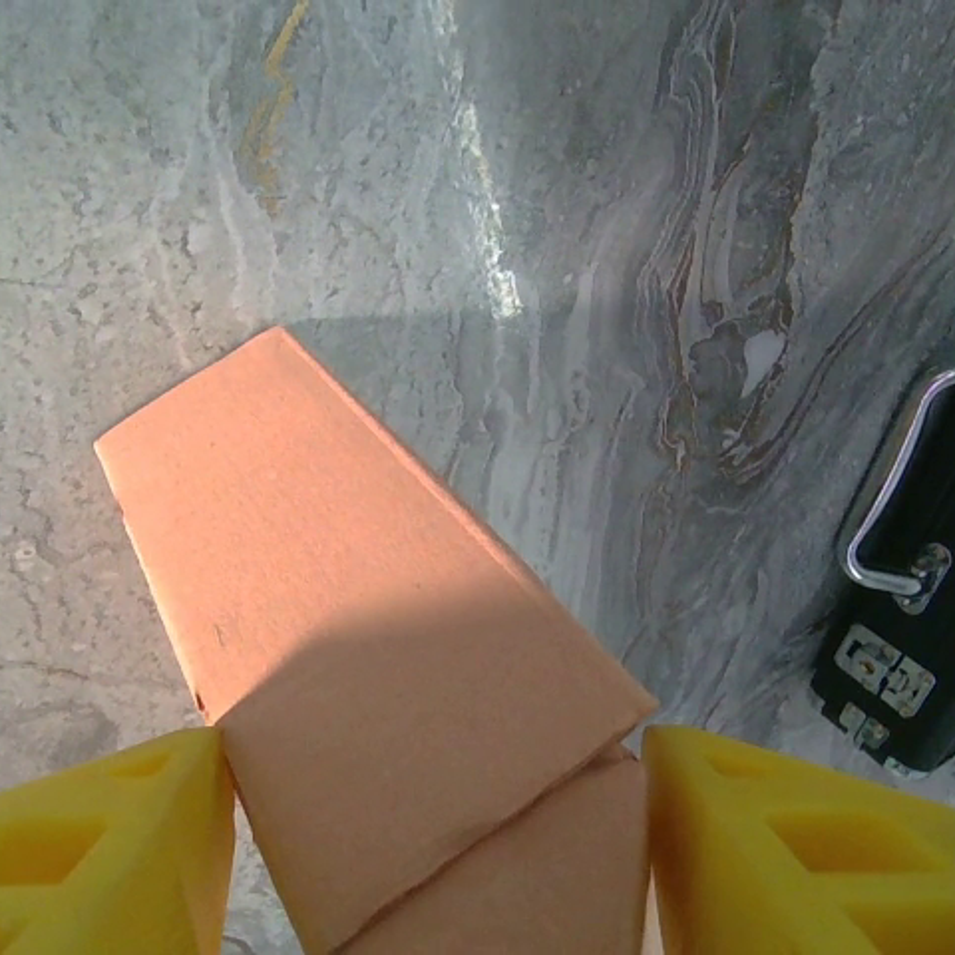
Between the thin salmon-tan cardboard box at pixel (422, 717) and the handle at pixel (914, 585), the end-of-arm tool is nearest to the thin salmon-tan cardboard box.
